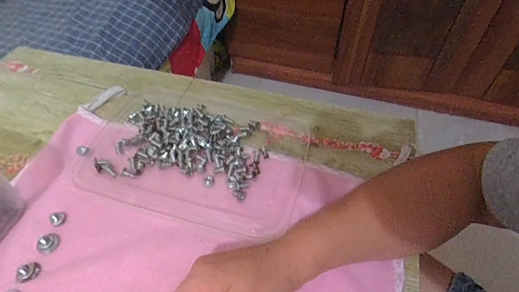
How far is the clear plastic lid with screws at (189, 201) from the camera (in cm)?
35.9
